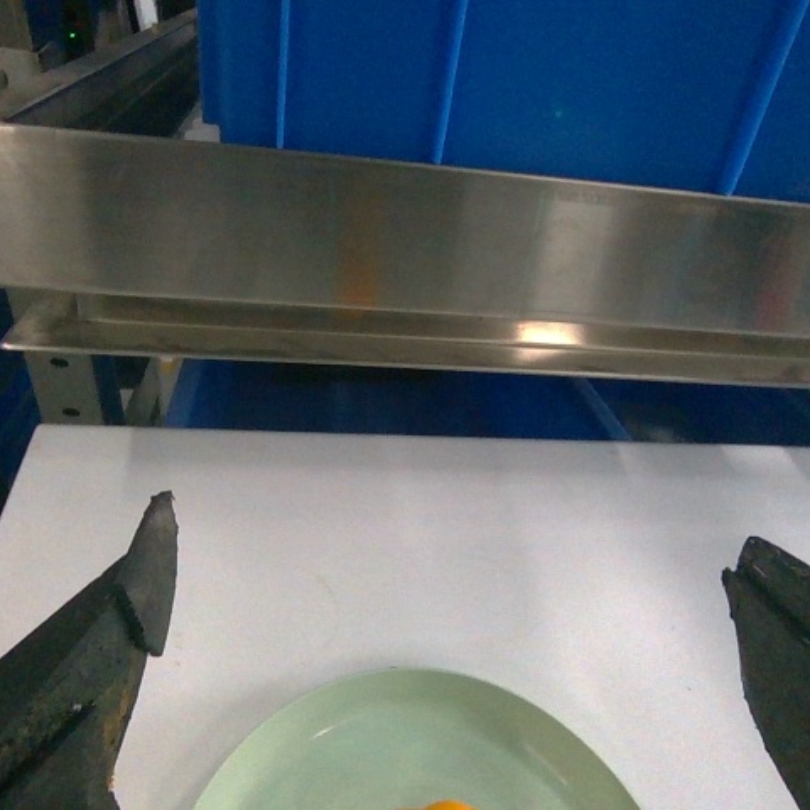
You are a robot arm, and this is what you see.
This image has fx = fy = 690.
Question: Is the pale-green round plate at pixel column 338, row 743 at a distance of less than 16cm from the tips of the gripper fingers? Return a boolean.
Answer: false

